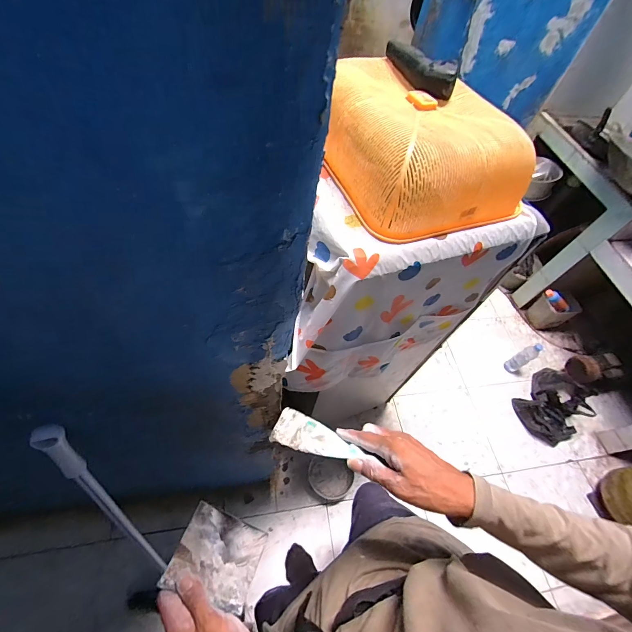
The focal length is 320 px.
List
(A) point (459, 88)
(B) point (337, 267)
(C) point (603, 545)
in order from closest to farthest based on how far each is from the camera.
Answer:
(C) point (603, 545), (B) point (337, 267), (A) point (459, 88)

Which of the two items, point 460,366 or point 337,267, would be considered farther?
point 460,366

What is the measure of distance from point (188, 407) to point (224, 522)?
935 millimetres

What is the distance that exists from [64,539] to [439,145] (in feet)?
5.49

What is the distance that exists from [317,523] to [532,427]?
1.07 metres

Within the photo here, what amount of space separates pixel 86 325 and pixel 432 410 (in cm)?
148.1

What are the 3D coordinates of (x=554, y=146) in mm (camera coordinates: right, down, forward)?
(1366, -971, 1834)

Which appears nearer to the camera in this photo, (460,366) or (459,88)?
(459,88)

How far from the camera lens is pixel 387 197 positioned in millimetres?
502

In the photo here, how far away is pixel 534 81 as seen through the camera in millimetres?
1691

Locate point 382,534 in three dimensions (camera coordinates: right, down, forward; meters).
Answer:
(0.104, 0.343, 0.503)

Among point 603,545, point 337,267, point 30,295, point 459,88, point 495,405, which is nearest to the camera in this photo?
point 603,545

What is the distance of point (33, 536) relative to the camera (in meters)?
1.14

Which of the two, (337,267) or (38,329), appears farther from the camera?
(38,329)

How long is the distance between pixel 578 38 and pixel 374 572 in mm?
2443

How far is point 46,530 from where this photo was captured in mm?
1155

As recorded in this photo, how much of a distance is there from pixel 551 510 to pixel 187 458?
1.19 m

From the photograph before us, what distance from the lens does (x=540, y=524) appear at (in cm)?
30.7

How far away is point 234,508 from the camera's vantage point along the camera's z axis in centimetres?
120.4

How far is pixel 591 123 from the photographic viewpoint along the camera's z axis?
1683 mm

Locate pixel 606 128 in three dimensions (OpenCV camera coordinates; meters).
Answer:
(1.421, -0.916, 1.572)

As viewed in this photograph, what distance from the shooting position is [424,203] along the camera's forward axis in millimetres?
502

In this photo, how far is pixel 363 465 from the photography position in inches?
14.46
